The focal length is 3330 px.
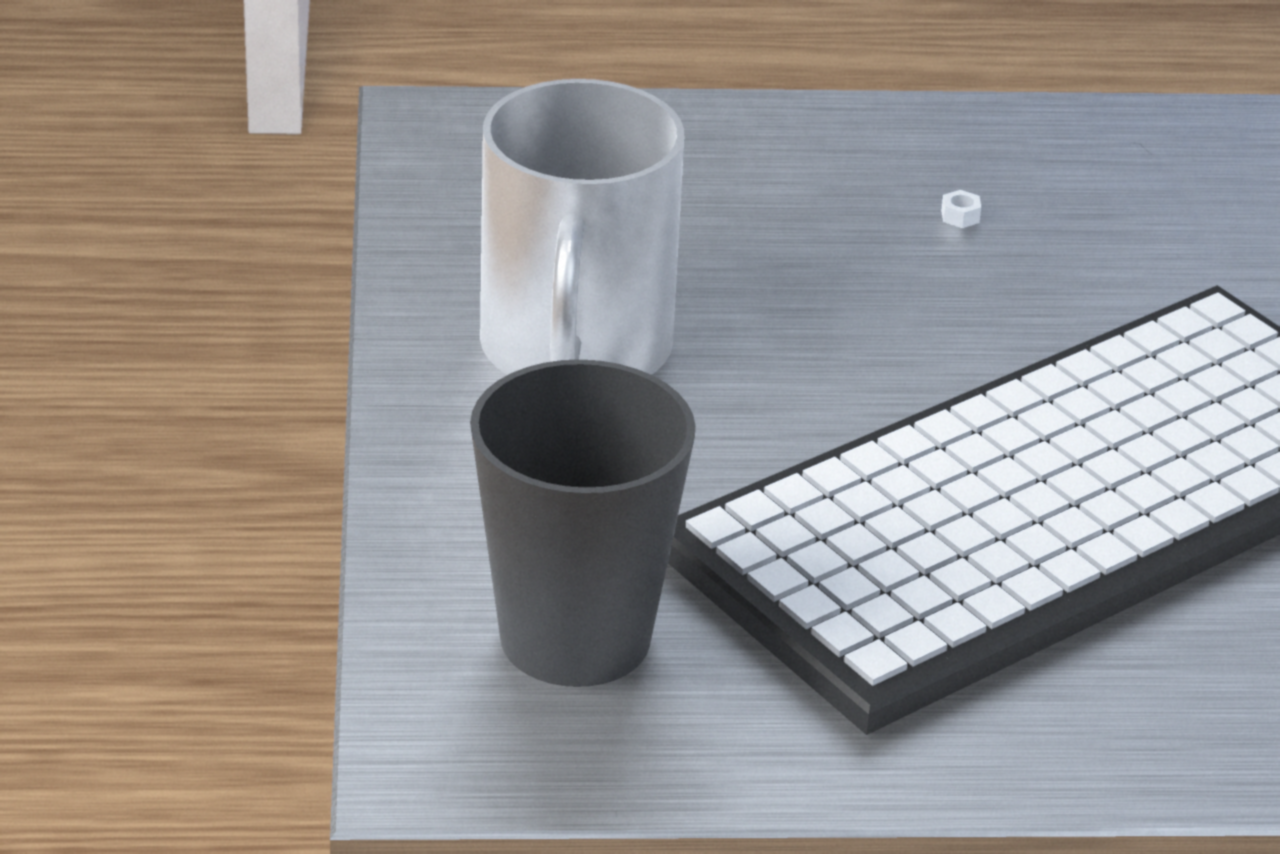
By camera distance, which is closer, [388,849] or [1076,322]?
[388,849]

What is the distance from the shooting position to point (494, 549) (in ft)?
3.89

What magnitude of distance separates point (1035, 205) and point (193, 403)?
1072 millimetres

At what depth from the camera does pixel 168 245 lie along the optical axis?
102.16 inches

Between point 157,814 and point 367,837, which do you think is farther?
point 157,814

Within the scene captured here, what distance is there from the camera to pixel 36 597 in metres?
2.24

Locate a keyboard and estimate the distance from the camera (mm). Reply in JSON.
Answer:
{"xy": [1005, 512], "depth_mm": 1274}

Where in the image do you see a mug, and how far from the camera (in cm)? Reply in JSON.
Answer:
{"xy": [580, 235], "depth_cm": 129.3}

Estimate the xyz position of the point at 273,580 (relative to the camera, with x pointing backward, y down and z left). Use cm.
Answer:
(-226.7, 10.5, 25.0)

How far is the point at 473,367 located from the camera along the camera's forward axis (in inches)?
53.81

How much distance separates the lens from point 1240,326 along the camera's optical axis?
138.3 cm

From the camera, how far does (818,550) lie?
125.0 centimetres

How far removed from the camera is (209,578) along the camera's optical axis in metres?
2.27

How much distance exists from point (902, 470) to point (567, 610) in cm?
17.7

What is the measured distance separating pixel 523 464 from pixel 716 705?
11.2 centimetres

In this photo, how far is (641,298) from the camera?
4.391ft

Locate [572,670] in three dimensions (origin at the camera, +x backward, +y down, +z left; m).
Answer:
(-1.202, 0.088, 0.024)

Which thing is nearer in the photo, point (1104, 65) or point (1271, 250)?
point (1271, 250)

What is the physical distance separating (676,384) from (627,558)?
0.20 m
